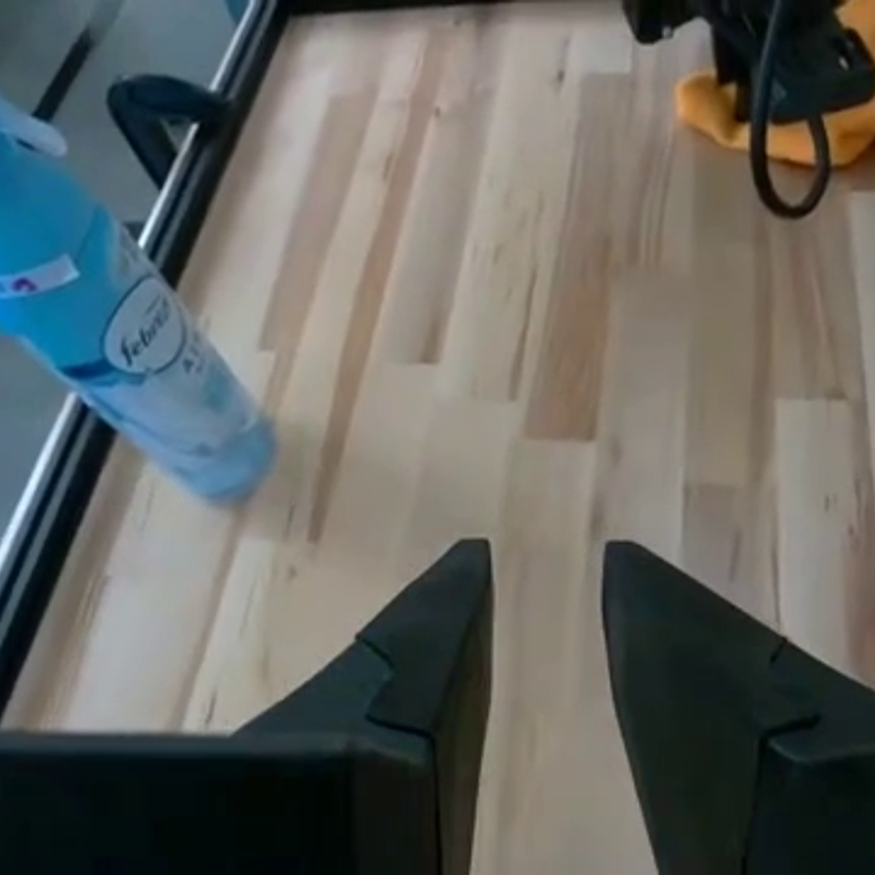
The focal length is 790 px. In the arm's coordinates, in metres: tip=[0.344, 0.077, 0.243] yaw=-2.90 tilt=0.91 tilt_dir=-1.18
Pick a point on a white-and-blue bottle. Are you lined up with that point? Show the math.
White-and-blue bottle: at (54, 271)
Spot straight below the gripper: (635, 804)
Offset right in the image ≈ -0.176 m
Offset up in the image ≈ 0.154 m
Image right, in the arm's axes = (cos(yaw), sin(yaw)) = (cos(-2.90), sin(-2.90)) = (-0.971, -0.239)
Image up, in the arm's axes = (-sin(yaw), cos(yaw)) = (0.239, -0.971)
Move = offset right × image right + offset up × image up = -0.176 × (-0.971, -0.239) + 0.154 × (0.239, -0.971) = (0.208, -0.107) m
New position = tip + move = (0.344, 0.077) + (0.208, -0.107) = (0.552, -0.030) m
Distance to move = √(0.208² + (-0.107)²) = 0.234 m
Lined up (within 0.02 m)? 0.234 ≥ 0.02, so no
